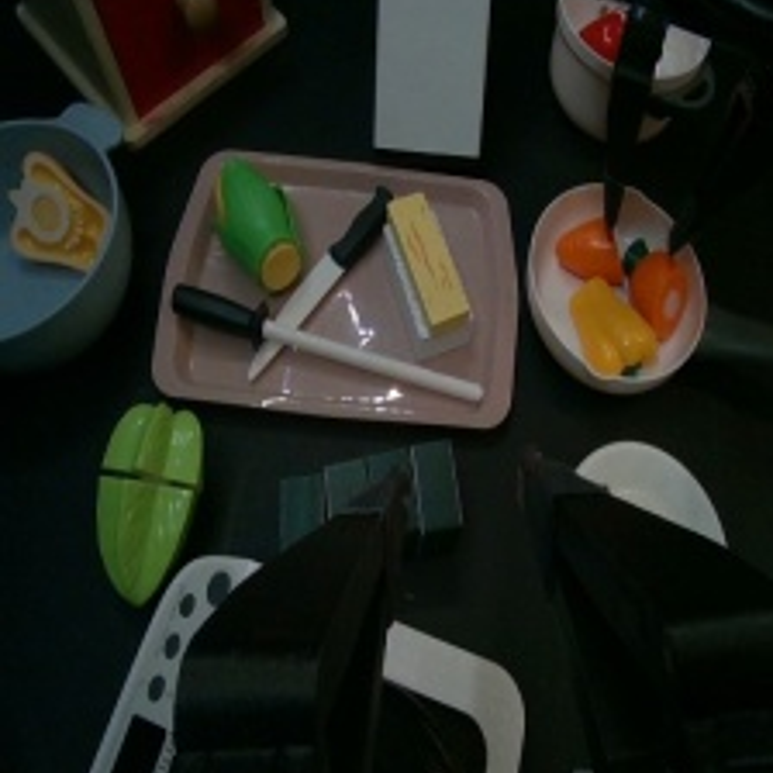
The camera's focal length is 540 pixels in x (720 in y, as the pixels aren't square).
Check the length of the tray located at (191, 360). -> Around 21.5 cm
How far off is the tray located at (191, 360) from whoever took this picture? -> Around 31.9 cm
